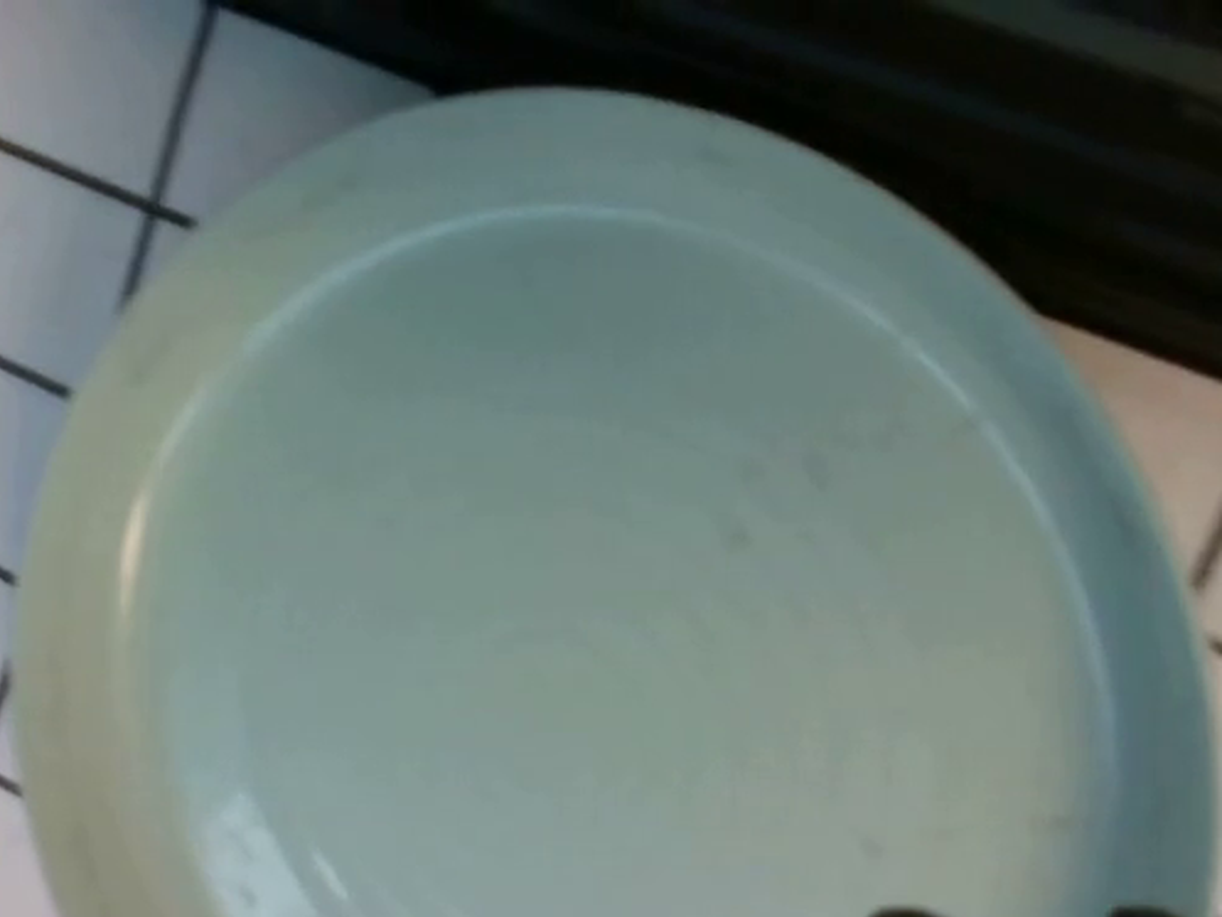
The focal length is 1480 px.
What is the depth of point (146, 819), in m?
0.310
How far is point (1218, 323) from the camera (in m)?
0.242
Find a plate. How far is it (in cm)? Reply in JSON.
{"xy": [606, 591], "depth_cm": 28.4}
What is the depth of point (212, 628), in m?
0.306
